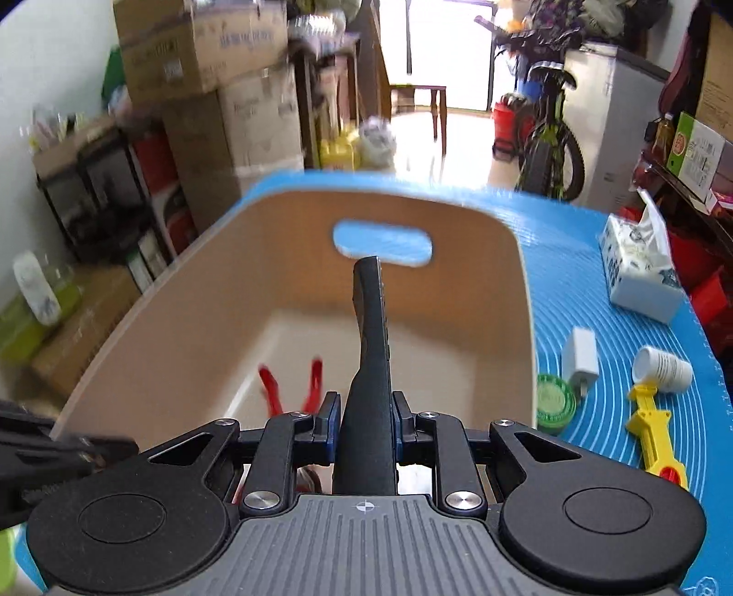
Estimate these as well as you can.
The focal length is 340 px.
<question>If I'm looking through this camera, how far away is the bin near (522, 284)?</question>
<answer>17 centimeters.</answer>
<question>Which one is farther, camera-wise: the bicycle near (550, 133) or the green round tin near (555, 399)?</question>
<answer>The bicycle.</answer>
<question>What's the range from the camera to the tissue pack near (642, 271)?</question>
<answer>28 centimeters.</answer>
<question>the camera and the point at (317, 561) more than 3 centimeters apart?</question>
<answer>Yes.</answer>
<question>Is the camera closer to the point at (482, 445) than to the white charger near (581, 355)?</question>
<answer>Yes.</answer>
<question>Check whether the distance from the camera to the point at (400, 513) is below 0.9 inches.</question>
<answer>No.</answer>
